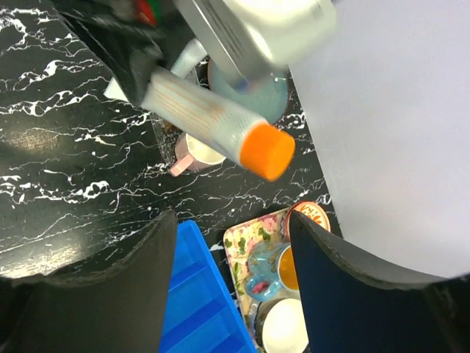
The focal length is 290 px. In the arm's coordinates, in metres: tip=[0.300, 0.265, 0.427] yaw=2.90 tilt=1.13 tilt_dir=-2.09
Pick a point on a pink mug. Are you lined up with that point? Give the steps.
Pink mug: pixel (194, 156)
Where the gripper would land, going straight down: (121, 228)
Offset right in the image ≈ 0.088 m
Offset up in the image ≈ 0.113 m
Image right, in the arm's axes = (cos(yaw), sin(yaw)) = (cos(2.90), sin(2.90)) = (-0.971, 0.239)
Image up, in the arm's axes = (-sin(yaw), cos(yaw)) = (-0.239, -0.971)
Move = offset right × image right + offset up × image up = 0.088 × (-0.971, 0.239) + 0.113 × (-0.239, -0.971) = (-0.112, -0.089) m
New position = tip + move = (0.300, 0.265) + (-0.112, -0.089) = (0.188, 0.176) m
Distance to move = √((-0.112)² + (-0.089)²) = 0.143 m
Lined up (within 0.02 m)? 0.143 ≥ 0.02, so no
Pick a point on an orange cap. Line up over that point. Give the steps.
Orange cap: pixel (268, 147)
Where the gripper would land, going straight down: (121, 228)
Offset right in the image ≈ 0.014 m
Offset up in the image ≈ 0.036 m
Image right, in the arm's axes = (cos(yaw), sin(yaw)) = (cos(2.90), sin(2.90)) = (-0.971, 0.239)
Image up, in the arm's axes = (-sin(yaw), cos(yaw)) = (-0.239, -0.971)
Move = offset right × image right + offset up × image up = 0.014 × (-0.971, 0.239) + 0.036 × (-0.239, -0.971) = (-0.022, -0.032) m
New position = tip + move = (0.300, 0.265) + (-0.022, -0.032) = (0.278, 0.233) m
Distance to move = √((-0.022)² + (-0.032)²) = 0.039 m
Lined up before the move (within 0.02 m)? 0.039 ≥ 0.02, so no
